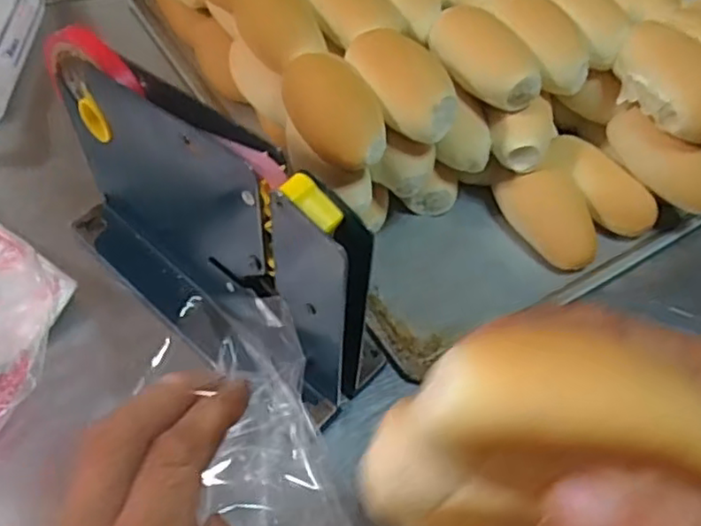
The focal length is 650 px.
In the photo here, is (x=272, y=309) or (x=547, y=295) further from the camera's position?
(x=547, y=295)

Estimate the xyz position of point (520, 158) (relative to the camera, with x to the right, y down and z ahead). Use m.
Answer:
(0.110, -0.068, 0.422)

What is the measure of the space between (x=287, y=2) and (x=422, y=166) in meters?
0.142

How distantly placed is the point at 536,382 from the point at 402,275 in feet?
0.885

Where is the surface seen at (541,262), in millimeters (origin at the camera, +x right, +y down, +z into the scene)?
(126, 0, 433)

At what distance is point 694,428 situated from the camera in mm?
158

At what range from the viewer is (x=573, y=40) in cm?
42.2

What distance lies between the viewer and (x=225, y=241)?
33.9 centimetres

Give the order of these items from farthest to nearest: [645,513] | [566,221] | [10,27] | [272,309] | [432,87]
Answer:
[10,27]
[566,221]
[432,87]
[272,309]
[645,513]

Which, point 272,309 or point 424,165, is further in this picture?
point 424,165

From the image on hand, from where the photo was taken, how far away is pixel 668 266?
0.481 m

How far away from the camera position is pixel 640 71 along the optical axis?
1.371 feet

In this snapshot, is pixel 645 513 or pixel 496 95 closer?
pixel 645 513

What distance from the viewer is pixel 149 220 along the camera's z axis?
0.395 m

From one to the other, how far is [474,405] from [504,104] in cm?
28.9

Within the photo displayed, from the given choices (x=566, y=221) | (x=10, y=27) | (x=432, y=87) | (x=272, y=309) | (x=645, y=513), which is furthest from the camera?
(x=10, y=27)

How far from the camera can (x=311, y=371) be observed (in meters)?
0.345

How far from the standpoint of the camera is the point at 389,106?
37.9 cm

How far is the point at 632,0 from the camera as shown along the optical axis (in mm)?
444

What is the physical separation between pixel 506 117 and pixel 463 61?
4.5 centimetres

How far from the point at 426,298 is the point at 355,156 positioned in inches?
4.15

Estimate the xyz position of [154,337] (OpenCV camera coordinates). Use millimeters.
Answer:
(-117, 44, 389)

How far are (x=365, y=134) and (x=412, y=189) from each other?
56 millimetres
